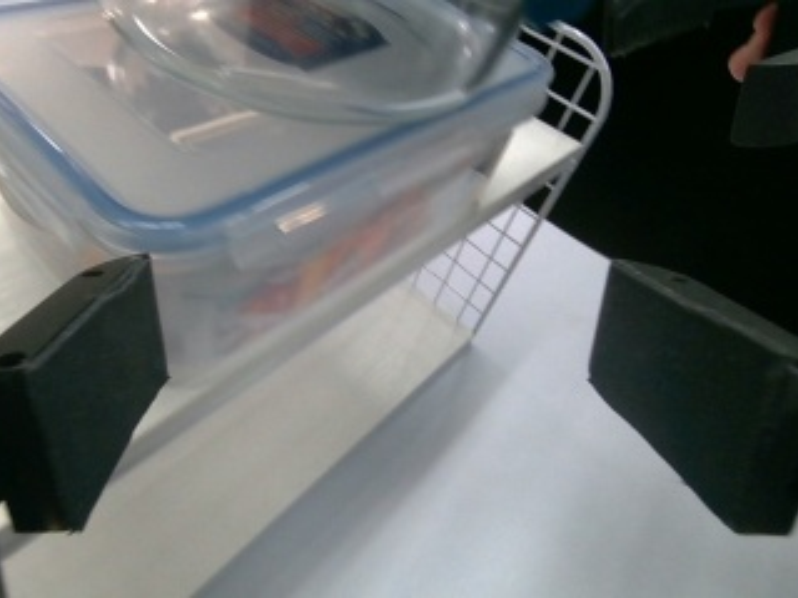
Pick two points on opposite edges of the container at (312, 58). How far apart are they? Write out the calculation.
Physical size ~ 12.1 cm
Edges: (153, 61), (495, 61)
Size in pixels = 495 - 153 = 342 px
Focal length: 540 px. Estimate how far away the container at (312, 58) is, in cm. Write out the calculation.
Depth = focal length * physical size / size in pixels = 540 * 12.1 / 342 = 19.1 cm
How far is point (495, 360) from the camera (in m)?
0.466
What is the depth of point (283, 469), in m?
0.348
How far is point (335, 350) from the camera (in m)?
0.420
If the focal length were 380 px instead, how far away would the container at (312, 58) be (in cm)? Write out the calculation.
Depth = focal length * physical size / size in pixels = 380 * 12.1 / 342 = 13.4 cm
